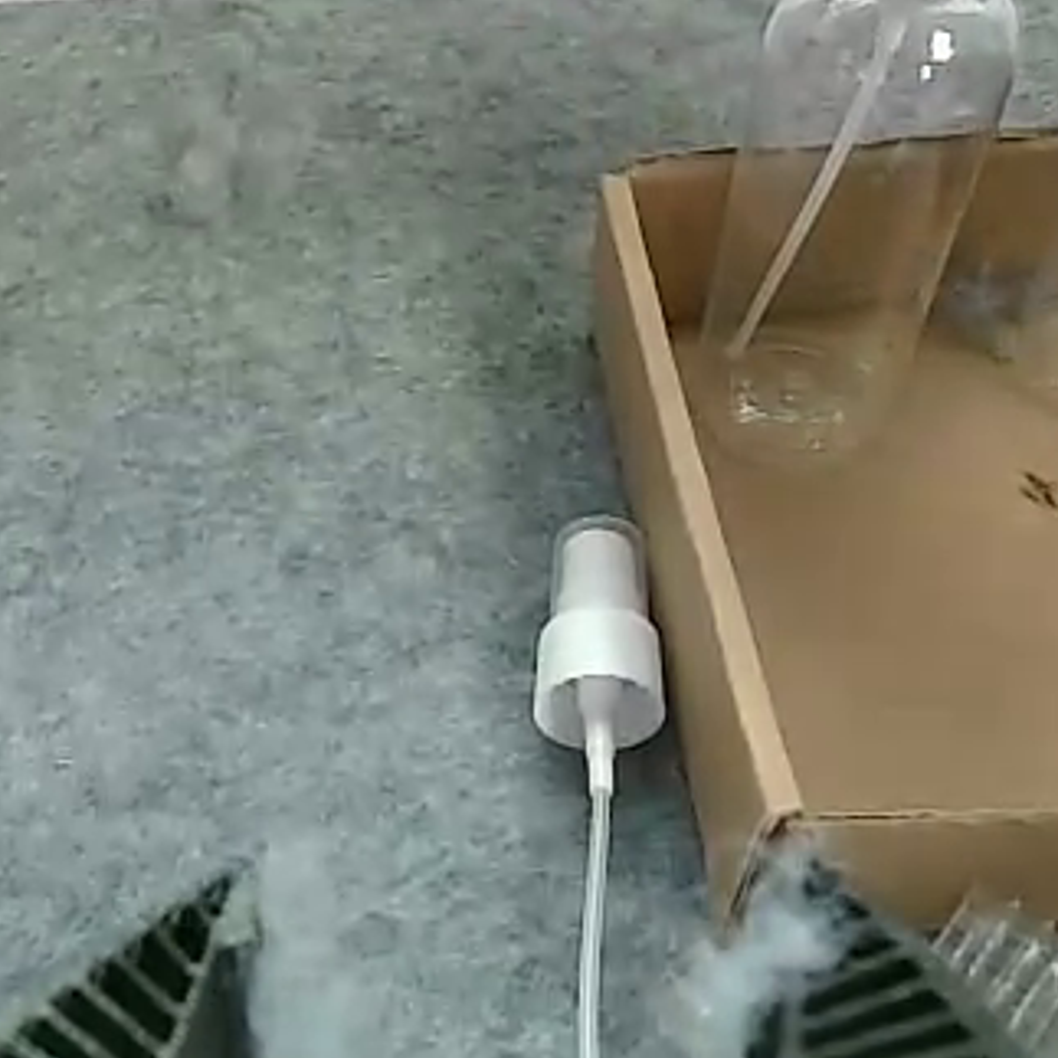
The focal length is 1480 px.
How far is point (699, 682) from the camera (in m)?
0.244
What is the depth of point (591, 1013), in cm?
24.1
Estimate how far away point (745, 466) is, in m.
0.301
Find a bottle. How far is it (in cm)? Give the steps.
Position in the image: (892, 40)
Opposite edges: (741, 147), (968, 199)
Apparent size = √((968 - 741)² + (199 - 147)²) = 233 px
Physical size ≈ 4.0 cm
Distance from the camera = focal length · physical size / apparent size = 1480 · 4.0 / 233 = 25.4 cm
